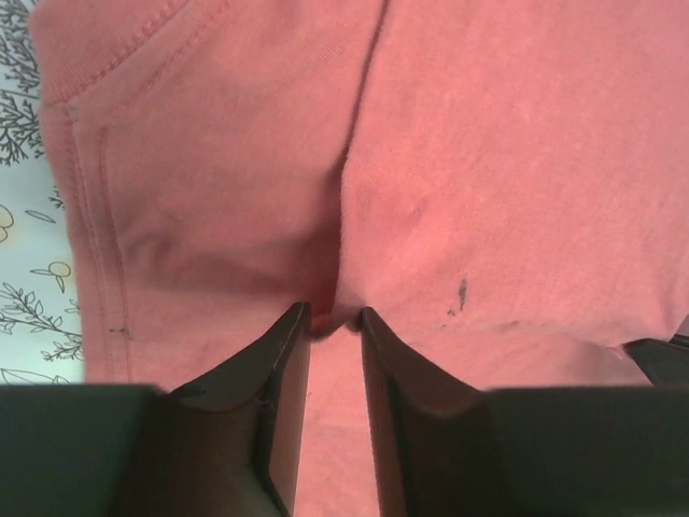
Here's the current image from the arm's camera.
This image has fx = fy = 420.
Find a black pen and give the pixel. no black pen in this image
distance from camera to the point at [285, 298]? 16.5 cm
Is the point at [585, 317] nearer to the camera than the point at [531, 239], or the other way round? the point at [531, 239]
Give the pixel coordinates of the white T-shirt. no white T-shirt visible
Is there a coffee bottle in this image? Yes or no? no
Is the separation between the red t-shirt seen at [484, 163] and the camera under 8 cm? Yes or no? no
